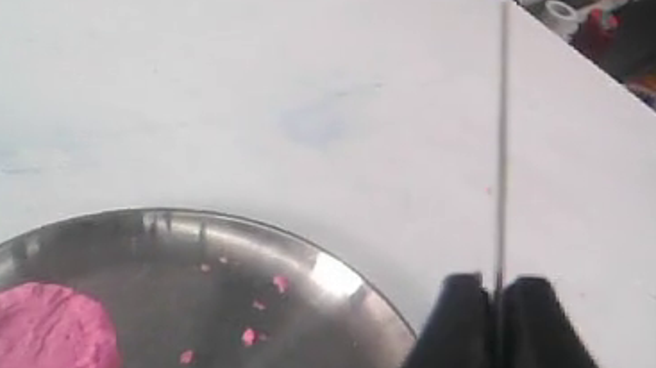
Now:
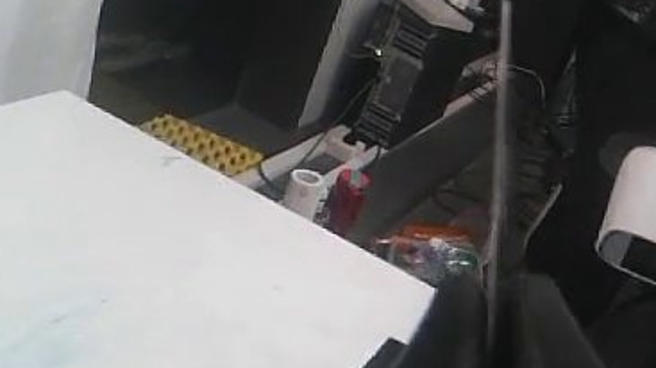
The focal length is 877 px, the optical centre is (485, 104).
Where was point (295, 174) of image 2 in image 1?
[550, 4]
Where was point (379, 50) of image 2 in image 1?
out of view
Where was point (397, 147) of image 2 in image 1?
out of view
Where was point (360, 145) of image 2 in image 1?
out of view
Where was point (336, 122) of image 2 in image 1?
out of view
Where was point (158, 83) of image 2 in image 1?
out of view
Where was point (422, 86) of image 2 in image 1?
out of view
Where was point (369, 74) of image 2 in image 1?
out of view
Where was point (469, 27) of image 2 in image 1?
out of view
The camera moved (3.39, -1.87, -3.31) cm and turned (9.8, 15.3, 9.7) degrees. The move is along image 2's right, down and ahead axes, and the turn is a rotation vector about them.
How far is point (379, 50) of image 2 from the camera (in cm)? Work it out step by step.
In image 1: out of view, so can't triangulate
Depth: about 276.6 cm
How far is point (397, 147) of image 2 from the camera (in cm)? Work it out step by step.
In image 1: out of view, so can't triangulate
Depth: about 282.3 cm
